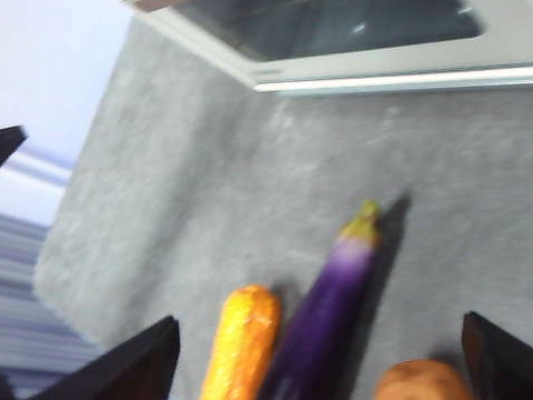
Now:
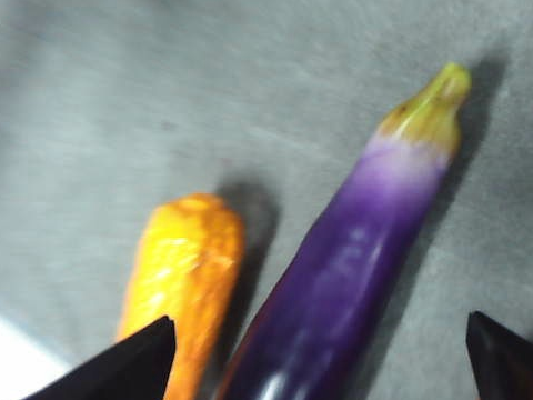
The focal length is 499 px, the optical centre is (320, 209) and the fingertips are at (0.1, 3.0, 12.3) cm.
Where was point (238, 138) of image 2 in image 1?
[282, 257]
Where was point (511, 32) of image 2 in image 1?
[411, 183]
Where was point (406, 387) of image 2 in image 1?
[368, 398]
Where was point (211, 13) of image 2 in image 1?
[271, 192]
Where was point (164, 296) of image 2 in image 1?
[229, 343]
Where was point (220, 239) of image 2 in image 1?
[262, 307]
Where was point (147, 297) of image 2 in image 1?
[220, 346]
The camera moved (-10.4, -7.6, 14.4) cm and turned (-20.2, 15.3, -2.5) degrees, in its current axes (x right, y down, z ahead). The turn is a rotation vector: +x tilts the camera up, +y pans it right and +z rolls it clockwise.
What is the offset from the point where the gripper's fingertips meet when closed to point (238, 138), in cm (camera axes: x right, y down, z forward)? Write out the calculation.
Same point in image 1: (282, 257)
Lens distortion: small
Without the rotation = (282, 257) rotated by (20.2, -15.3, 2.5) degrees = (139, 69)
Shift in x = 139 − 238 = -99 px
Pixels from centre = 139 − 320 = -181 px
Depth = (focal length × move right − pixels from centre × move ahead) / shift = (499 × (-10.4) − (-181) × 14.4) / (-99) = (-5189.6 − (-2606.4)) / (-99) = -2583.2 / (-99) = 26.1 cm
Right of the camera = (x − centre x) × depth / focal length = (238 − 320) × 26.1 / 499 = -4.3 cm
Down from the camera = (y − centre y) × depth / focal length = (138 − 209) × 26.1 / 499 = -3.7 cm
From the fingertips = (right, down, depth) − fingertips = (-4.3, -3.7, 26.1) − (0.1, 3.0, 12.3) = (-4.4, -6.7, 13.8) cm
Would closing now pinch that exact spot? no
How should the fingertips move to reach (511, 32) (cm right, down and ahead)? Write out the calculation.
Same point in image 1: (411, 183)
Lens distortion: small
Without the rotation = (411, 183) rotated by (20.2, -15.3, 2.5) degrees = (282, -3)
Shift in x = 282 − 511 = -229 px
Pixels from centre = 282 − 320 = -38 px
Depth = (focal length × move right − pixels from centre × move ahead) / shift = (499 × (-10.4) − (-38) × 14.4) / (-229) = (-5189.6 − (-547.2)) / (-229) = -4642.4 / (-229) = 20.3 cm
Right of the camera = (x − centre x) × depth / focal length = (511 − 320) × 20.3 / 499 = 7.8 cm
Down from the camera = (y − centre y) × depth / focal length = (32 − 209) × 20.3 / 499 = -7.2 cm
From the fingertips = (right, down, depth) − fingertips = (7.8, -7.2, 20.3) − (0.1, 3.0, 12.3) = (7.7, -10.2, 8.0) cm
Would closing now pinch that exact spot? no
